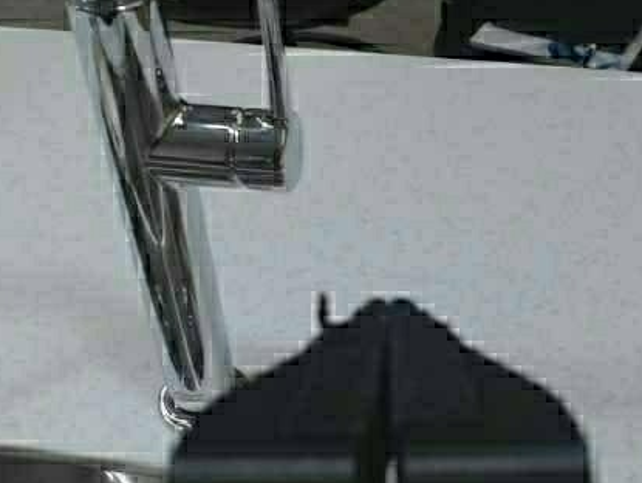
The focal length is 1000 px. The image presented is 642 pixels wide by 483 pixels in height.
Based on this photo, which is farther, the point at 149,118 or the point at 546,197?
the point at 546,197

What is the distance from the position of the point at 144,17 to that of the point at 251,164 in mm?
76

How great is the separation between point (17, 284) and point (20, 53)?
0.324 meters

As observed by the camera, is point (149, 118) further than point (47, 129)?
No

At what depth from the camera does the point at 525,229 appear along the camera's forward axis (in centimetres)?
69.4

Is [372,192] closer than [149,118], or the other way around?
[149,118]

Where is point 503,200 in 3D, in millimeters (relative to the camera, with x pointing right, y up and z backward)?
(133, 30, -721)

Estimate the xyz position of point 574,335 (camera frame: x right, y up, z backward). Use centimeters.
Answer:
(15.8, -5.9, -61.1)

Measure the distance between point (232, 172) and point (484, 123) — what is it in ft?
1.302

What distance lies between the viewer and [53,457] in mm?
567

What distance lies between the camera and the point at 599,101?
81.7 centimetres

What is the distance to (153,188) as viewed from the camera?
458 mm

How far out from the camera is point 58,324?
650mm

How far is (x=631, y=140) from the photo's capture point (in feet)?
2.531

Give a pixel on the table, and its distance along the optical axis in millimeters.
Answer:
(585, 214), 704 millimeters

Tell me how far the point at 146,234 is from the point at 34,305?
0.220 m

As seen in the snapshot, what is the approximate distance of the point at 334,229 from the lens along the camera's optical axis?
2.319 feet

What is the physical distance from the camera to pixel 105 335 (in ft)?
2.091
